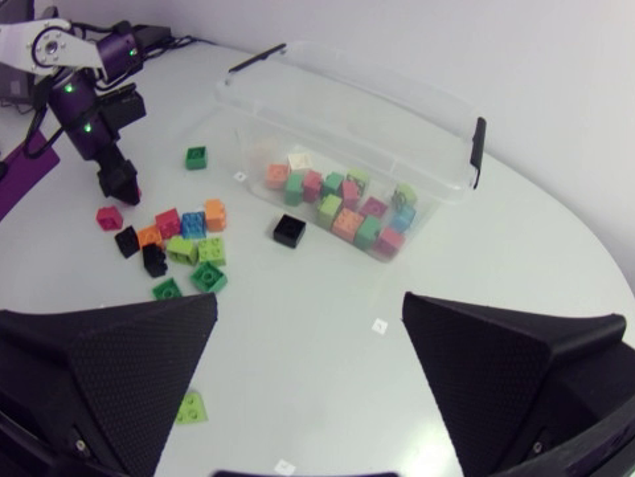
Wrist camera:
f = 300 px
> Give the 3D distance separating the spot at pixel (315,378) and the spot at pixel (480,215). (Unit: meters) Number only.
0.368
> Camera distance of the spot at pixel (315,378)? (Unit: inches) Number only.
11.8
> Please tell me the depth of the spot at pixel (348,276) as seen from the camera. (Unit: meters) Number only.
0.373
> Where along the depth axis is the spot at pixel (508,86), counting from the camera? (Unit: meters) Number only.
0.443
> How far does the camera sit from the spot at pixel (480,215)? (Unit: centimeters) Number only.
45.4
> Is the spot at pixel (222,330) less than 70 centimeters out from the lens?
yes
